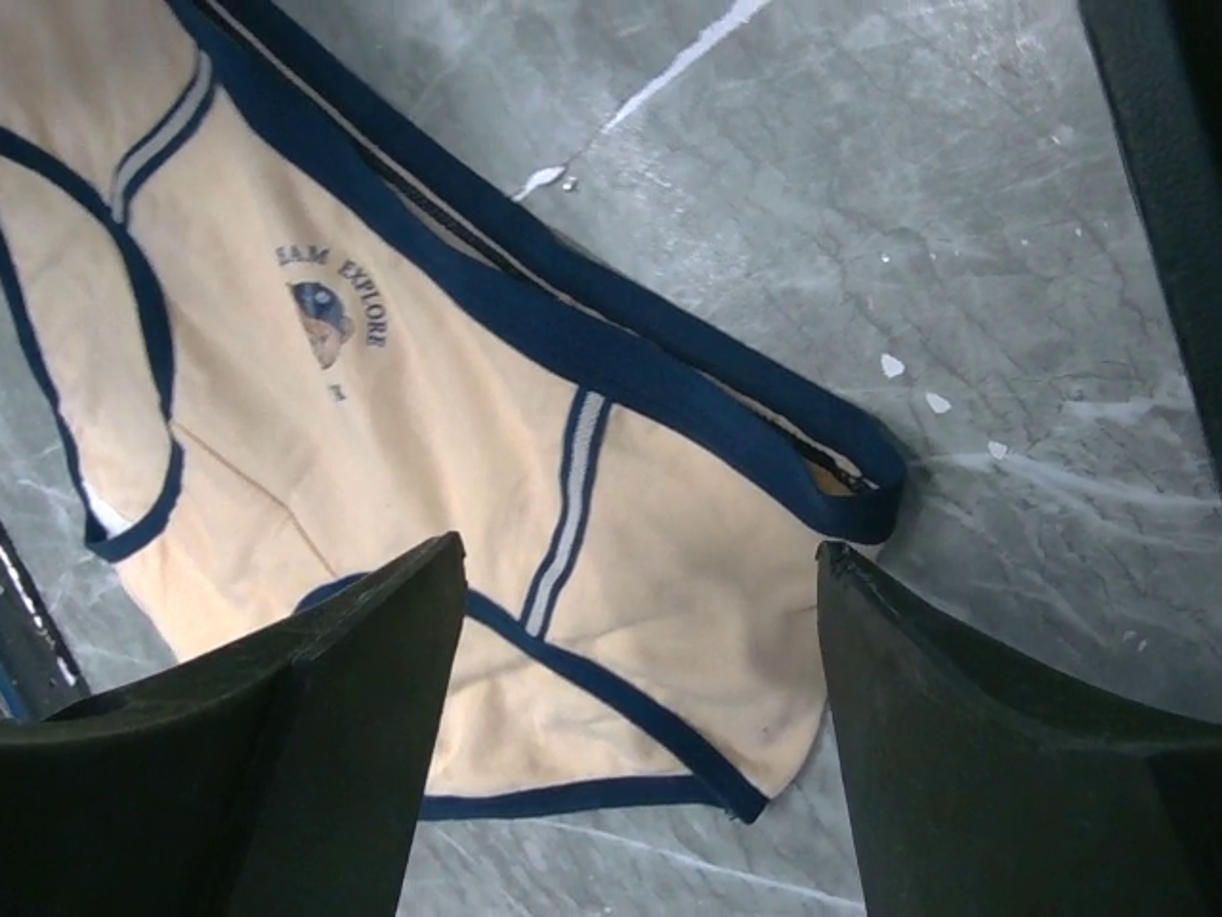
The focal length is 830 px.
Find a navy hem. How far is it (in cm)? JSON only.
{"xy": [648, 367], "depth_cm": 17.4}
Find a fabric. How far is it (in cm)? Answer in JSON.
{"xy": [350, 373], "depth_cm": 22.1}
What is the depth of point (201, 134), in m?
0.223
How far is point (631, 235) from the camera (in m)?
0.172
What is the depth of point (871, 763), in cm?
10.7
